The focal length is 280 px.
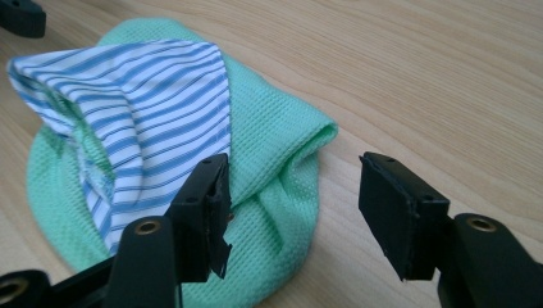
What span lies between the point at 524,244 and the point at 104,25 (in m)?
0.305

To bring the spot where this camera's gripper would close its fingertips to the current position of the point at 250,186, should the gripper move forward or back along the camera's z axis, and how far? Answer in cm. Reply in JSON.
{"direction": "forward", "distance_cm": 2.3}

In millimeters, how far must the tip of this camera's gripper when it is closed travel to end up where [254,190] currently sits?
31

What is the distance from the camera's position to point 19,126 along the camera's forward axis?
0.171m

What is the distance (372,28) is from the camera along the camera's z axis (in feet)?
0.699

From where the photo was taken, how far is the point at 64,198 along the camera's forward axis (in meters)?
0.140

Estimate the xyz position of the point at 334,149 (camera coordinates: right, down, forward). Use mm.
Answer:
(37, -2, 160)

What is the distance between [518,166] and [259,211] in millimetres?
145

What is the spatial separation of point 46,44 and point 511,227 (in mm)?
320

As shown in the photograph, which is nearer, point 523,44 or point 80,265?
point 80,265

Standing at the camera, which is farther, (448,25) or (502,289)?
(448,25)

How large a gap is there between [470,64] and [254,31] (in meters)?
0.156

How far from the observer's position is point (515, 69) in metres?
0.189

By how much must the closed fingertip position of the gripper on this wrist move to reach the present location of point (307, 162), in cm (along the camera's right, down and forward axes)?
(1.1, -0.2, 3.4)

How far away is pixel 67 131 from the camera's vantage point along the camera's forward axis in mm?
140

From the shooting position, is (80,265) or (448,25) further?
(448,25)

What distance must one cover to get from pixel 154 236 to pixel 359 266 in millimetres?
100

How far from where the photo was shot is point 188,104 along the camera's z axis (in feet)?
0.499

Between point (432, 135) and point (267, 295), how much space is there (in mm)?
128

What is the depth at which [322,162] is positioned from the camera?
0.156m

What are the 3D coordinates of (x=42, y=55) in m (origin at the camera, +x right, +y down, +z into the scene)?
(-0.124, -0.053, 0.150)

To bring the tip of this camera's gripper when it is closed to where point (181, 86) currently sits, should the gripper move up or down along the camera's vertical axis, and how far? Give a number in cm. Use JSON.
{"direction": "up", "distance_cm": 4.4}

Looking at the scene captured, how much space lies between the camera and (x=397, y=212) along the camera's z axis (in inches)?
2.94

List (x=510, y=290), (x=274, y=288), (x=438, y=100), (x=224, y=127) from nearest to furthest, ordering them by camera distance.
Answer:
(x=510, y=290)
(x=274, y=288)
(x=224, y=127)
(x=438, y=100)

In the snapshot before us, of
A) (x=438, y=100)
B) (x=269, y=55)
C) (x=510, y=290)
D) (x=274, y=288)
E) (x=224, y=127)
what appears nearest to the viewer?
(x=510, y=290)

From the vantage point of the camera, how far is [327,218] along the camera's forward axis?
140mm

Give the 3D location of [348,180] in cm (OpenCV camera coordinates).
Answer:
(4.2, 1.4, 15.0)
